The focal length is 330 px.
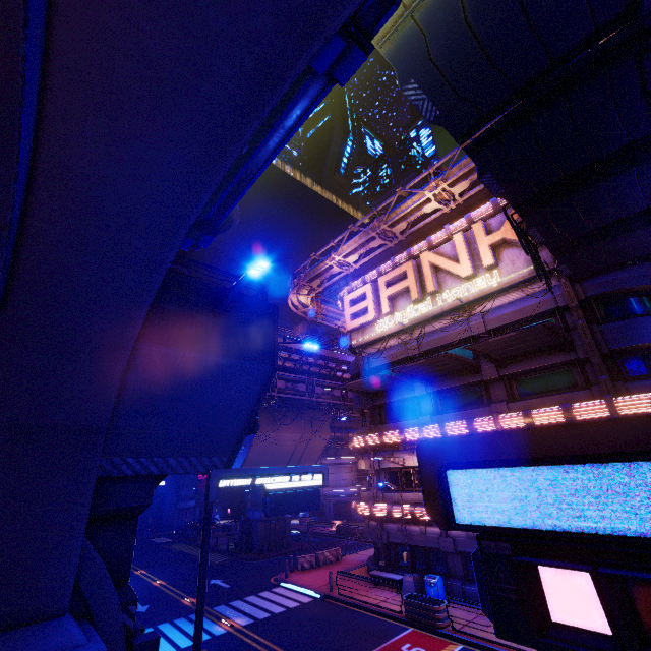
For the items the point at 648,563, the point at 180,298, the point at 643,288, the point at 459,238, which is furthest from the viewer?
the point at 459,238

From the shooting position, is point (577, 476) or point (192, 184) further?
point (192, 184)

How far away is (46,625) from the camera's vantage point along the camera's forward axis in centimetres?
666

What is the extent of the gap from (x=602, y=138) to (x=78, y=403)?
16.4 metres

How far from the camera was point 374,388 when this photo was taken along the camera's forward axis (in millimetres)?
24906

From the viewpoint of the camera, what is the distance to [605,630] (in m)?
2.42

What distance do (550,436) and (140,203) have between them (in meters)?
7.23

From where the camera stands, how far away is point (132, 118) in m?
4.86

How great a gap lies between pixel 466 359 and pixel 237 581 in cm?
2348

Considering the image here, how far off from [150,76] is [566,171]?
12.4m

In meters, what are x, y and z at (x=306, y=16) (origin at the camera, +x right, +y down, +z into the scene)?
(-0.21, -3.53, 3.72)

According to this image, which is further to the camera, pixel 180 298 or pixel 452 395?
pixel 452 395

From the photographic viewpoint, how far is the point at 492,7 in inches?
269

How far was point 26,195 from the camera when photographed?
566cm

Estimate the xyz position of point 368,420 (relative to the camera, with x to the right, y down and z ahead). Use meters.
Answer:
(3.47, 7.63, 26.11)

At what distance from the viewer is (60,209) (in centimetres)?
597

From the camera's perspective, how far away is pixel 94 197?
5957 mm

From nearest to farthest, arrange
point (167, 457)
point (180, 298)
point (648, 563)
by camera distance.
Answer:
point (648, 563), point (180, 298), point (167, 457)

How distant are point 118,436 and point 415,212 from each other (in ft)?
74.2

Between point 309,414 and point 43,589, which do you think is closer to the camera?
point 43,589

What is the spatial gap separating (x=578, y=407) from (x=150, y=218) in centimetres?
1937

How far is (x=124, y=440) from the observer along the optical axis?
411 inches

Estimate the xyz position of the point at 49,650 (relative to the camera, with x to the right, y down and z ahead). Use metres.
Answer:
(-5.41, 6.37, 6.38)
